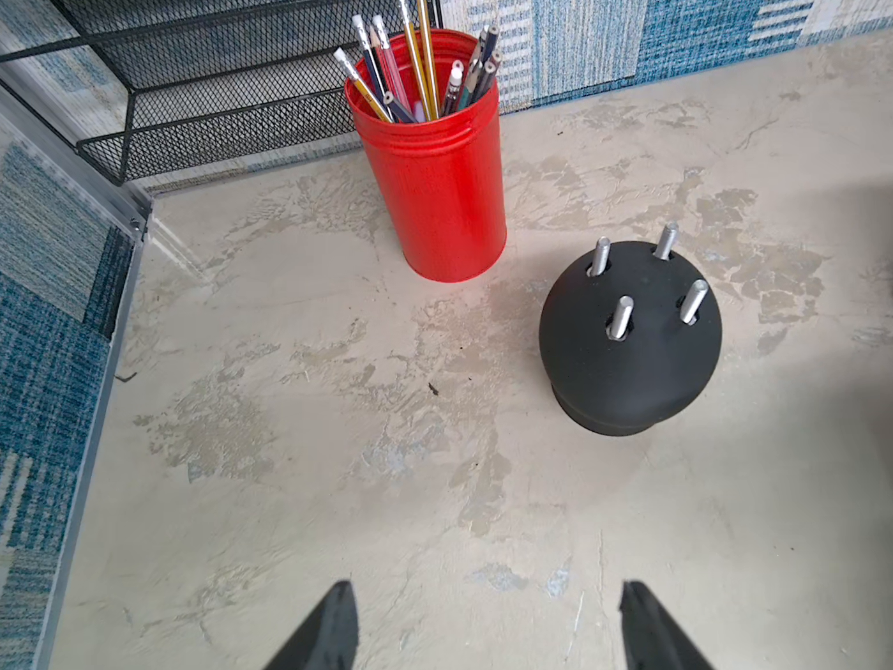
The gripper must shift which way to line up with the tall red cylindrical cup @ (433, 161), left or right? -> Left, as far as I can tell.
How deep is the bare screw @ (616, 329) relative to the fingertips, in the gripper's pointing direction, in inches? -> Around 6 inches to go.
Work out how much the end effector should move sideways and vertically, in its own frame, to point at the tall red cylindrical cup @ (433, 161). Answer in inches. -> To line the gripper up with the tall red cylindrical cup @ (433, 161) in its own frame, it should move 2 inches to the left and 3 inches up.
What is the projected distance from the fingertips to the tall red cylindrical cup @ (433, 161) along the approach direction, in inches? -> The tall red cylindrical cup @ (433, 161) is 10 inches ahead.
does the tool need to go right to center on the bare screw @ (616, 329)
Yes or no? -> yes
